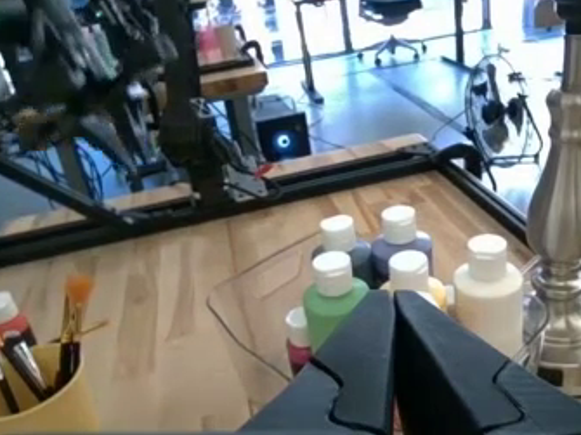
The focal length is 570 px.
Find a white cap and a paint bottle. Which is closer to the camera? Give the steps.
White cap: pixel (330, 262), depth ≈ 39.7 cm
Paint bottle: pixel (399, 238), depth ≈ 44.4 cm
Comparison: 39.7 < 44.4
Closer: white cap
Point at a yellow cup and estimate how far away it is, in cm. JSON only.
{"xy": [65, 415], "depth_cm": 40.9}
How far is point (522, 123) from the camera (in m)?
2.698
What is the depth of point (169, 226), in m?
0.855
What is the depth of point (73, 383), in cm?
41.2
